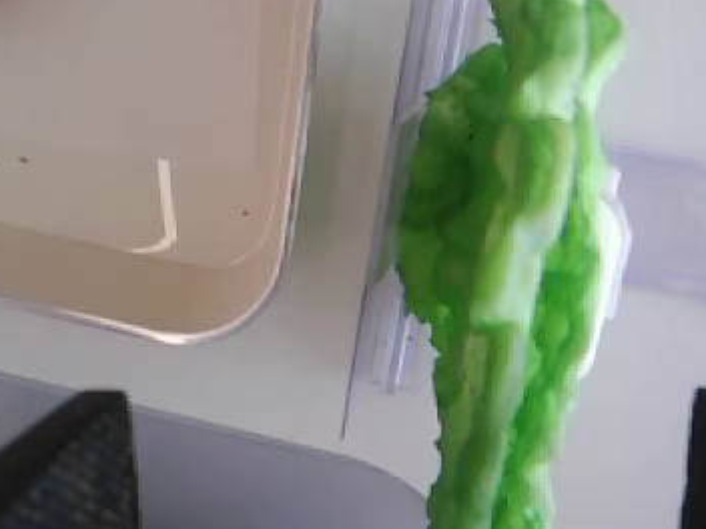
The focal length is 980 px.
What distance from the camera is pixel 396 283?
25.4 centimetres

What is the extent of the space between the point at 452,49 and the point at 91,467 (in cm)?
15.0

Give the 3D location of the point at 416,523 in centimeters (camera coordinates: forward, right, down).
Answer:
(54.5, 3.5, 14.4)

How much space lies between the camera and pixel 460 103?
222 millimetres

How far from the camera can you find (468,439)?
145 millimetres

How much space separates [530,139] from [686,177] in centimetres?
12.1

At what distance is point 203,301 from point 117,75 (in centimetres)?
6.1

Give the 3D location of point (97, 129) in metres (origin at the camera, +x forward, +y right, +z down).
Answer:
(0.255, -0.065, -0.035)

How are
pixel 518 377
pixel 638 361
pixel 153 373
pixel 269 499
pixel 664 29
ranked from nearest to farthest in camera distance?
pixel 518 377 → pixel 664 29 → pixel 638 361 → pixel 153 373 → pixel 269 499

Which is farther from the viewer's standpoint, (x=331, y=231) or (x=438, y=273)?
(x=331, y=231)

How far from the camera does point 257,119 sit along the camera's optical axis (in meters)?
0.245

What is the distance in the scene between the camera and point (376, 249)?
0.822 ft

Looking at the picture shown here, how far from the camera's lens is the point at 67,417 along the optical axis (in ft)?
0.363

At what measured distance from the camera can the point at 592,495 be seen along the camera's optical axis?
0.861 feet

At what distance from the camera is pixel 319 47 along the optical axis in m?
0.236

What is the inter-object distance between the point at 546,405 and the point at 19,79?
6.85 inches

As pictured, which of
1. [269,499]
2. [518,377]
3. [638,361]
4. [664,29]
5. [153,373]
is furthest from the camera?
[269,499]

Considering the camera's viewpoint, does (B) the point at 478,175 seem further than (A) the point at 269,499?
No

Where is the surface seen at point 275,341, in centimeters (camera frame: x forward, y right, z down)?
(26.6, -2.1, 2.1)

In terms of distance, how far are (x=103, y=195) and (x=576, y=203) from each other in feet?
0.506

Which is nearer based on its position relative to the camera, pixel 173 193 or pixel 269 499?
pixel 173 193

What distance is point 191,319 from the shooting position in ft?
0.806

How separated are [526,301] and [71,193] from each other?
17.3cm
